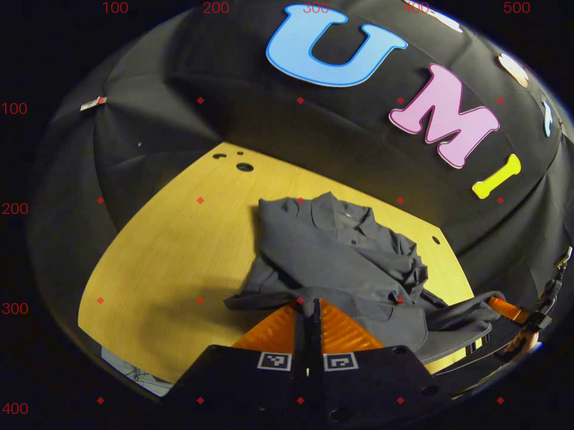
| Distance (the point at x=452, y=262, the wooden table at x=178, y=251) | 37.8 inches |
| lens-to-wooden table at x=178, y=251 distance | 11.6 inches |
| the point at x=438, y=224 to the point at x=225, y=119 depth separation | 7.0 inches |
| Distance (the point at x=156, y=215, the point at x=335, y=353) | 15.7 inches |
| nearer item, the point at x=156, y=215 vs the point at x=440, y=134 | the point at x=156, y=215 |
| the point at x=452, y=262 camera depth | 22.6 inches |
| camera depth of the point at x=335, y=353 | 2.6 inches |
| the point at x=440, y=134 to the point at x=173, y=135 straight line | 34.1 inches |
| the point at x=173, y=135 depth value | 20.7 inches |
